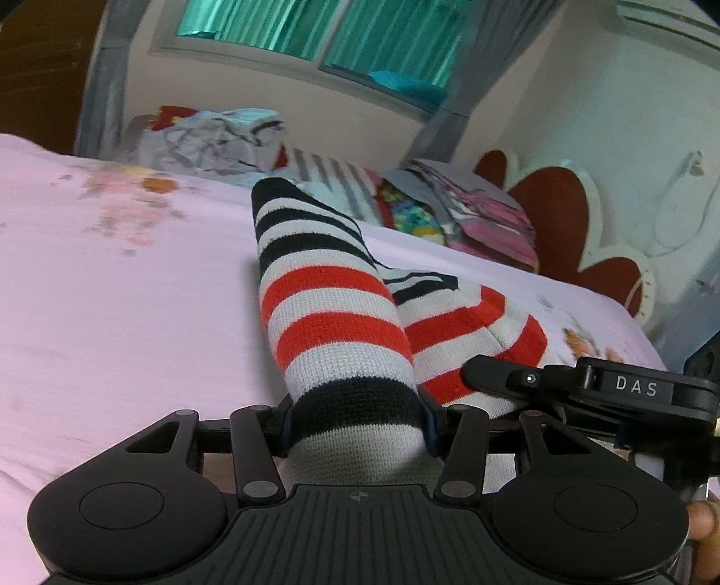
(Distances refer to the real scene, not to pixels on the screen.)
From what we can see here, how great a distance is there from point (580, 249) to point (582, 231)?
0.084m

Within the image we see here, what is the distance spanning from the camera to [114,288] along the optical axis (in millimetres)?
243

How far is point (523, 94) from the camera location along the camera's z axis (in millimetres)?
1644

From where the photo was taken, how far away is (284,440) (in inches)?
4.32

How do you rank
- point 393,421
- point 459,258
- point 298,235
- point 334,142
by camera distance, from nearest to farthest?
point 393,421
point 298,235
point 459,258
point 334,142

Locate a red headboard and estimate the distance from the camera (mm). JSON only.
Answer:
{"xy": [562, 211], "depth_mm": 1362}

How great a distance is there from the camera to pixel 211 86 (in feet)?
4.047

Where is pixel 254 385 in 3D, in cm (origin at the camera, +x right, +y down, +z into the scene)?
(-8.9, 5.5, 25.4)

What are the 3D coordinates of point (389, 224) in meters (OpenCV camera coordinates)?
(0.094, -0.372, 1.323)

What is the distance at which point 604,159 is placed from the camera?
1203mm

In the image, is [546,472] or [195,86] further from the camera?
[195,86]

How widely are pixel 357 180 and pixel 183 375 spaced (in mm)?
1512

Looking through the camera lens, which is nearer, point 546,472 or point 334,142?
point 546,472

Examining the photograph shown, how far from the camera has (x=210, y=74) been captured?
119.4 cm

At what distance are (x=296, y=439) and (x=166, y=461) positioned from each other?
5.4 centimetres

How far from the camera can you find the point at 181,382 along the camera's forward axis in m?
0.225

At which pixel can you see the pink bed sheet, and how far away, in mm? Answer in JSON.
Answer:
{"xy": [112, 293], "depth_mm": 239}

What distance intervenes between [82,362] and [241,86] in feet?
5.437

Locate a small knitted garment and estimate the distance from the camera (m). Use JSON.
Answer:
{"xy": [333, 315], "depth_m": 0.140}

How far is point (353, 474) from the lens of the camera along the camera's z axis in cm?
10.4
